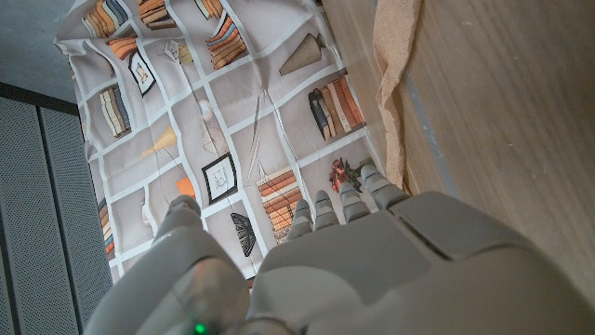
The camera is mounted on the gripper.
**Question:** How far is the spot at (86, 274) to the spot at (491, 36)?
Options: 358.6cm | 170.6cm | 247.4cm
**Answer:** 170.6cm

**Question:** Give me the range from the camera to the spot at (339, 182).
Options: 24.6cm | 51.4cm | 5.6cm | 11.8cm
**Answer:** 51.4cm

**Question:** So is the spot at (61, 112) further from the camera than 90cm, would you say?
Options: No | Yes
**Answer:** Yes

**Question:** camera to the spot at (461, 74) distance pls
Options: 16.4cm | 98.8cm | 29.9cm | 54.4cm
**Answer:** 16.4cm

**Question:** From this vantage point, how far off is the spot at (491, 36)?
Options: 13.1cm | 20.5cm
**Answer:** 13.1cm

**Question:** What depth does the camera see the spot at (90, 180) at?
Options: 129.5cm | 279.5cm | 602.9cm | 60.0cm
**Answer:** 129.5cm

